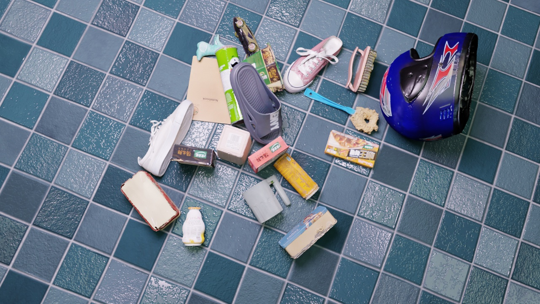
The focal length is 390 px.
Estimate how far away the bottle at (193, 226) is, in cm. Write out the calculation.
Edges: (193, 207), (193, 245)
Actual size across the line of sight ≈ 11.1 cm
Size in the image = 245 - 207 = 38 px
Distance from the camera = focal length * actual size / size in the image = 390 * 11.1 / 38 = 113.9 cm
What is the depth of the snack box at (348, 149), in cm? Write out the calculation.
Edges: (327, 140), (376, 156)
Actual size across the line of sight ≈ 15.8 cm
Size in the image = sqrt((376 - 327)^2 + (156 - 140)^2) = 52 px
Distance from the camera = focal length * actual size / size in the image = 390 * 15.8 / 52 = 118.5 cm
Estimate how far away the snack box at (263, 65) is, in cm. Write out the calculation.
Edges: (256, 51), (281, 91)
Actual size across the line of sight ≈ 13.9 cm
Size in the image = sqrt((281 - 256)^2 + (91 - 51)^2) = 47 px
Distance from the camera = focal length * actual size / size in the image = 390 * 13.9 / 47 = 115.3 cm
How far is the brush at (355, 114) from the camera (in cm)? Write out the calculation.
Edges: (304, 95), (378, 119)
Actual size across the line of sight ≈ 24.3 cm
Size in the image = sqrt((378 - 304)^2 + (119 - 95)^2) = 78 px
Distance from the camera = focal length * actual size / size in the image = 390 * 24.3 / 78 = 121.5 cm
